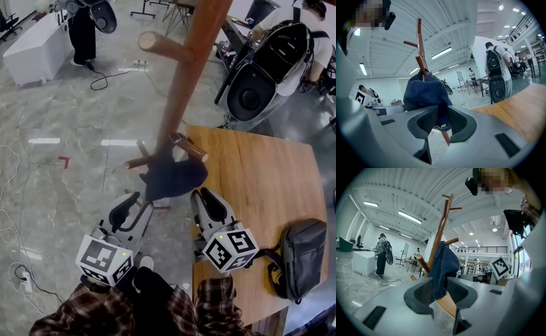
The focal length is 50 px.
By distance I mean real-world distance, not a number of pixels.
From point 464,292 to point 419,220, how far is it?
273.8 centimetres

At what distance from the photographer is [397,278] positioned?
1.433 metres

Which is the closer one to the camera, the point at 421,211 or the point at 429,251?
the point at 421,211

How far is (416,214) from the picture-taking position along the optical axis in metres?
1.953

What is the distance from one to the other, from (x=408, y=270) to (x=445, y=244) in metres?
3.807

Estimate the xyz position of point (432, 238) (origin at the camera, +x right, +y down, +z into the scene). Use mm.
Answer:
(-571, -998, 3417)

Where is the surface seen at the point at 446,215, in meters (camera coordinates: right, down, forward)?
(0.029, -0.200, 0.233)

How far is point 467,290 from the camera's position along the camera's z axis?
8.3 centimetres

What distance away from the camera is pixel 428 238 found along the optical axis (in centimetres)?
413.8

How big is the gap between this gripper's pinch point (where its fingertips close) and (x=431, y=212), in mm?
2533

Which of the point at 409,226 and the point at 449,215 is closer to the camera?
the point at 449,215

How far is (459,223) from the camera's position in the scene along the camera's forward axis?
1.803 m

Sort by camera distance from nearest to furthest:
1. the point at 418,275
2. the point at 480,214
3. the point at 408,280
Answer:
the point at 480,214 → the point at 408,280 → the point at 418,275

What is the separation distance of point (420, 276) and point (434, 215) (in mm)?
3341

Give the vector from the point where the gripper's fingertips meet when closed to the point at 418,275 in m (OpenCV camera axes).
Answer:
(-1.396, 1.376, 2.690)

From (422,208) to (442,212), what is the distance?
86.9 cm

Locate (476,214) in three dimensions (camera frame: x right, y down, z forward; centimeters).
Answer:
(123.7, -130.0, 123.7)

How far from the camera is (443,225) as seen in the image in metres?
0.228

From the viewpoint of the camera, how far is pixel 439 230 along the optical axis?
0.223 m

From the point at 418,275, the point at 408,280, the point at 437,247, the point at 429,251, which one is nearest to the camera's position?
the point at 437,247

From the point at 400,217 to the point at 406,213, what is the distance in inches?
35.74

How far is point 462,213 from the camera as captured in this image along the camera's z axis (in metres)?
1.533

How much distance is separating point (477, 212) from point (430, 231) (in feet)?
10.068

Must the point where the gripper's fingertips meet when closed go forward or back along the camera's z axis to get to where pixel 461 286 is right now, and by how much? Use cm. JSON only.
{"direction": "back", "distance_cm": 2.2}

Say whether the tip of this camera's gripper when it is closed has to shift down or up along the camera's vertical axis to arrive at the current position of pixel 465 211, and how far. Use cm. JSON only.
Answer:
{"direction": "up", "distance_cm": 157.9}

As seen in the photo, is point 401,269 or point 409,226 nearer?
point 401,269

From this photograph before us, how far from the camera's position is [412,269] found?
333.7cm
